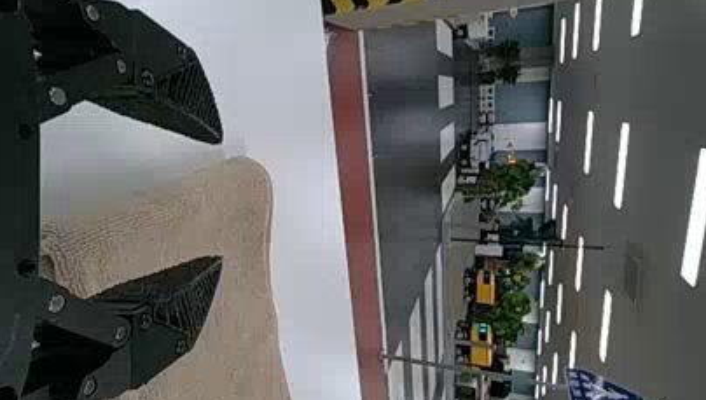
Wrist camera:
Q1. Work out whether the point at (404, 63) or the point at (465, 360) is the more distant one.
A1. The point at (465, 360) lies farther out.

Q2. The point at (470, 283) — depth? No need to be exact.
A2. I'd estimate 9.9 m.

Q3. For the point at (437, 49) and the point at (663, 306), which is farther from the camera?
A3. The point at (437, 49) is the more distant one.

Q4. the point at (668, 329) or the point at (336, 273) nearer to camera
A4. I'd say the point at (336, 273).

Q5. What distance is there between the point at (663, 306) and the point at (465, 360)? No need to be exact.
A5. It comes to 4.6 m.

